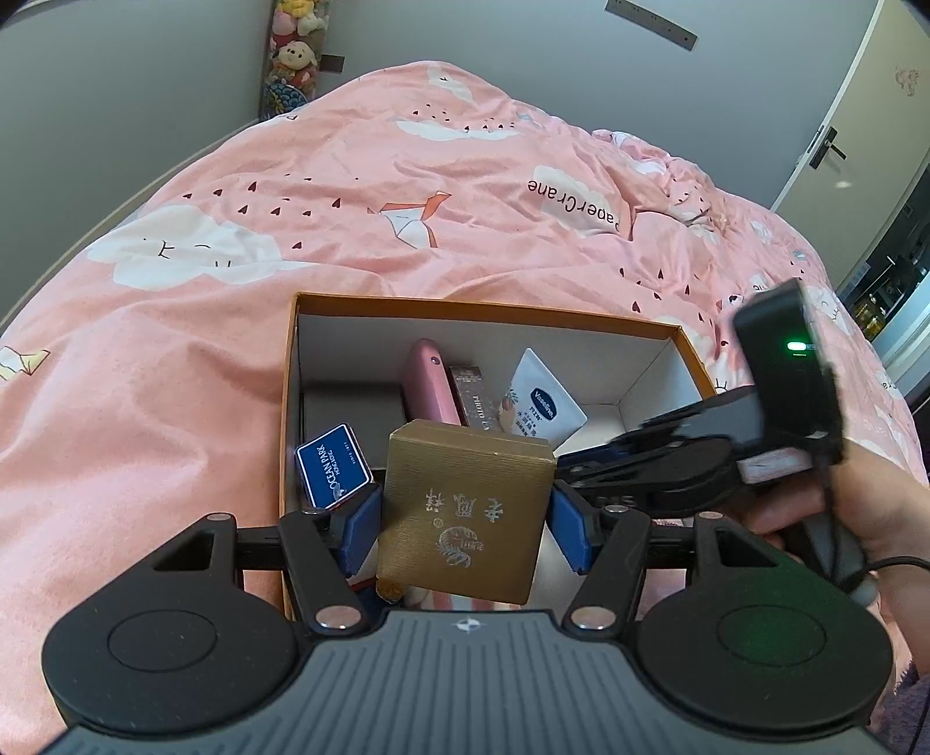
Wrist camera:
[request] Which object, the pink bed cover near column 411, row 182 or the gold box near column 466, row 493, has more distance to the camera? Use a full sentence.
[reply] Comparing the gold box near column 466, row 493 and the pink bed cover near column 411, row 182, the more distant object is the pink bed cover.
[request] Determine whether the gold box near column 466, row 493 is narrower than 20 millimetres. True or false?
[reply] false
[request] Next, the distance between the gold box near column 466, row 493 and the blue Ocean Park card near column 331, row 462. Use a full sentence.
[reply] The estimated distance from the blue Ocean Park card near column 331, row 462 to the gold box near column 466, row 493 is 128 millimetres.
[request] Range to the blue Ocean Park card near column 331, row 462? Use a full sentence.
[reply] Looking through the camera, the blue Ocean Park card near column 331, row 462 is about 228 millimetres away.
